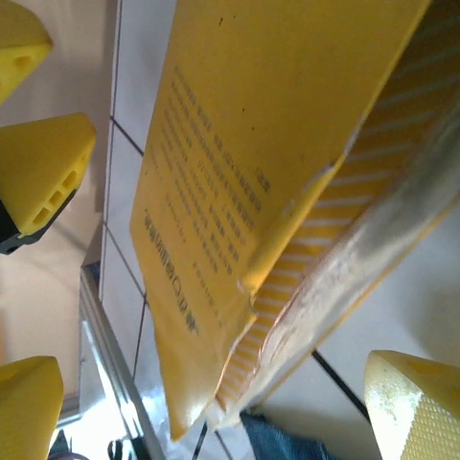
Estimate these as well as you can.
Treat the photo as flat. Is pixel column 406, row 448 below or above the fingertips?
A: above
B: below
B
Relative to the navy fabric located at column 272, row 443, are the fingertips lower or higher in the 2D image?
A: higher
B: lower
A
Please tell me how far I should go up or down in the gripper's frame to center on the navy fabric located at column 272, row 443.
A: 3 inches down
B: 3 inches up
A
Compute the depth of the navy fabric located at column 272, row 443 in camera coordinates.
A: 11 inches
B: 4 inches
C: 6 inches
C
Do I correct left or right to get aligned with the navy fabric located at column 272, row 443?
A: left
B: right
B
